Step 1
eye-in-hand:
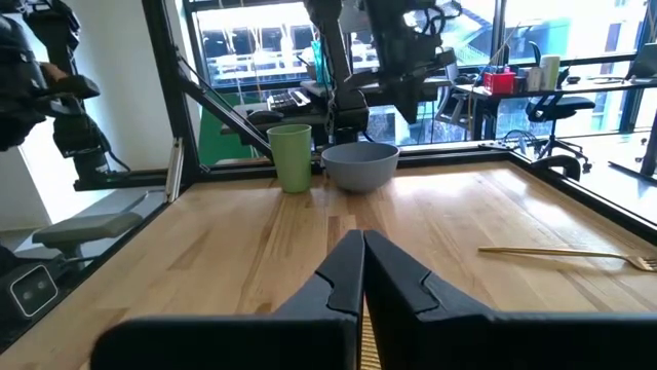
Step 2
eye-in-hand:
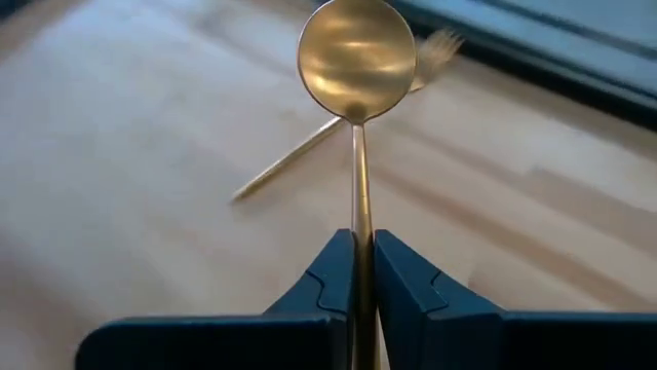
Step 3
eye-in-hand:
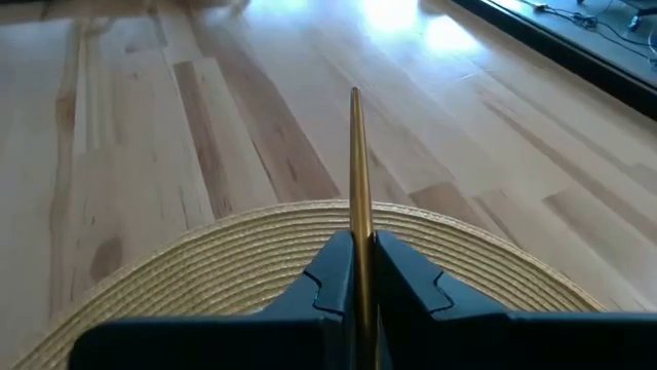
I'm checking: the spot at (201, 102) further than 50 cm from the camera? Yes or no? No
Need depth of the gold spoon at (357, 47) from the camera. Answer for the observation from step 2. 14 cm
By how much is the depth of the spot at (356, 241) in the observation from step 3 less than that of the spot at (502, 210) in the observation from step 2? 12 cm
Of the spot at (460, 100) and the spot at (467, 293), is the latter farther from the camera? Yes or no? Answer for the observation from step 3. No
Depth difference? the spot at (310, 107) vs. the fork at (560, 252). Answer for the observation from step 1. 73 cm
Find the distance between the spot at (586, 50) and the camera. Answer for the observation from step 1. 333 cm
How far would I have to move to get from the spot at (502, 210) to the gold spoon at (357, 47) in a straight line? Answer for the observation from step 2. 15 cm
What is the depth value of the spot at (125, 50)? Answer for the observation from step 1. 304 cm
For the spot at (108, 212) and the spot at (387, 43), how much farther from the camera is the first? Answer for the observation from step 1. 27 cm
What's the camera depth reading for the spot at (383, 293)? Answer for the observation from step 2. 8 cm
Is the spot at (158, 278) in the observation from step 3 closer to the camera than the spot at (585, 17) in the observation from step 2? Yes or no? Yes
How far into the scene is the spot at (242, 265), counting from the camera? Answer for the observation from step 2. 22 cm
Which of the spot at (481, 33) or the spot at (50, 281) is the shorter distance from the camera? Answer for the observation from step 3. The spot at (50, 281)
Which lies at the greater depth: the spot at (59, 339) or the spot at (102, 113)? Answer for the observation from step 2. The spot at (102, 113)
